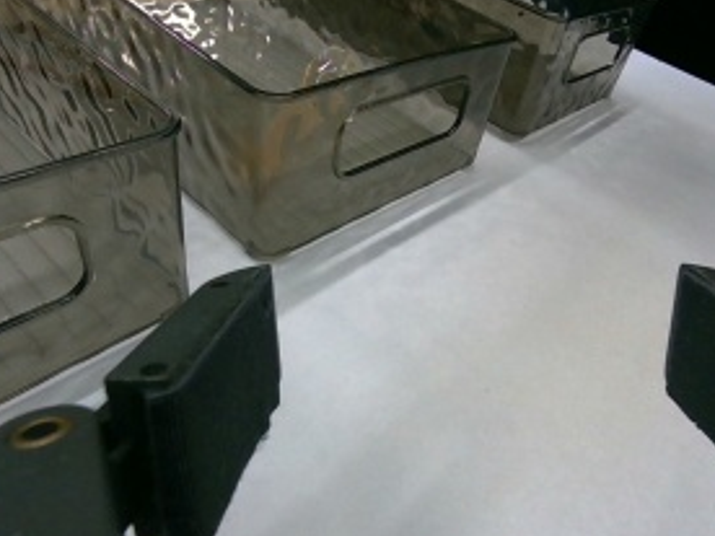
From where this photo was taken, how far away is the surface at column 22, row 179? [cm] Its depth is about 14.3 cm.
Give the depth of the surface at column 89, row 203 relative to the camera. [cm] It's 16.0 cm away.
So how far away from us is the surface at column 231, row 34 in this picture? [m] The depth is 0.395 m.
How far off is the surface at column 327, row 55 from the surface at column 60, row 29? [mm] Approximately 206 mm.
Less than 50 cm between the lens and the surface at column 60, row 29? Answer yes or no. Yes.
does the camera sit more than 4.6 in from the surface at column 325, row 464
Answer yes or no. Yes.
